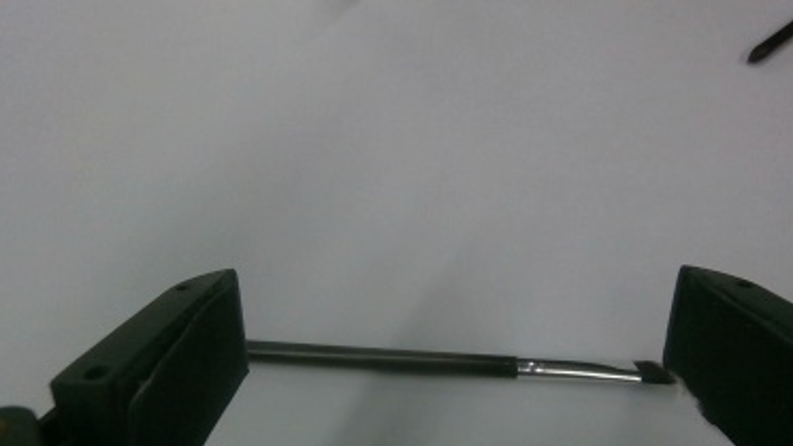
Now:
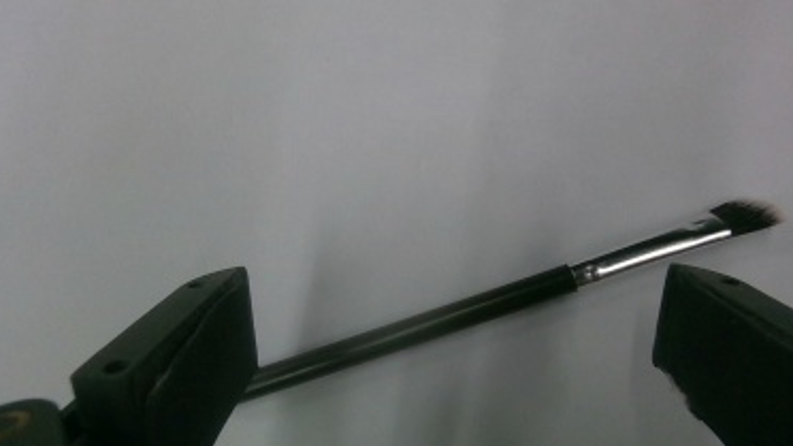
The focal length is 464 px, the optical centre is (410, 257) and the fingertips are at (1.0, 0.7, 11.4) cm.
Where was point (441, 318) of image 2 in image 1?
[402, 357]
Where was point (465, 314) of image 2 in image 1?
[421, 362]
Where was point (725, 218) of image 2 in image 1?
[642, 370]
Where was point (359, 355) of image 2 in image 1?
[325, 359]
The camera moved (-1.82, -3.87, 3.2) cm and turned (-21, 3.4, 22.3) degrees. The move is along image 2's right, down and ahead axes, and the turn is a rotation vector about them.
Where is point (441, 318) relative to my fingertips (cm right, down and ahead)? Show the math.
Match in image 1: (402, 357)
Lens distortion: small
Corrected for the turn = (402, 357) rotated by (21, -3.4, -22.3) degrees = (380, 190)
Disparity in y = 190 - 318 = -128 px
Pixels from centre = 190 - 257 = -67 px
Depth = (focal length * move down - pixels from centre * move ahead) / disparity = (464 * (-3.87) - (-67) * 3.2) / (-128) = (-1795.68 - (-214.4)) / (-128) = -1581.28 / (-128) = 12.4 cm
Right of the camera = (x - centre x) * depth / focal length = (441 - 410) * 12.4 / 464 = 0.8 cm
Down from the camera = (y - centre y) * depth / focal length = (318 - 257) * 12.4 / 464 = 1.6 cm
Offset = (right, down, depth) - fingertips = (0.8, 1.6, 12.4) - (1.0, 0.7, 11.4) = (-0.2, 0.9, 1.0) cm
Between the fingers? maybe
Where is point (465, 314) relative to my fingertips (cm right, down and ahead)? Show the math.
Match in image 1: (421, 362)
Lens distortion: small
Corrected for the turn = (421, 362) rotated by (21, -3.4, -22.3) degrees = (400, 187)
Disparity in y = 187 - 314 = -127 px
Pixels from centre = 187 - 257 = -70 px
Depth = (focal length * move down - pixels from centre * move ahead) / disparity = (464 * (-3.87) - (-70) * 3.2) / (-127) = (-1795.68 - (-224)) / (-127) = -1571.68 / (-127) = 12.4 cm
Right of the camera = (x - centre x) * depth / focal length = (465 - 410) * 12.4 / 464 = 1.5 cm
Down from the camera = (y - centre y) * depth / focal length = (314 - 257) * 12.4 / 464 = 1.5 cm
Offset = (right, down, depth) - fingertips = (1.5, 1.5, 12.4) - (1.0, 0.7, 11.4) = (0.5, 0.8, 1.0) cm
Between the fingers? maybe
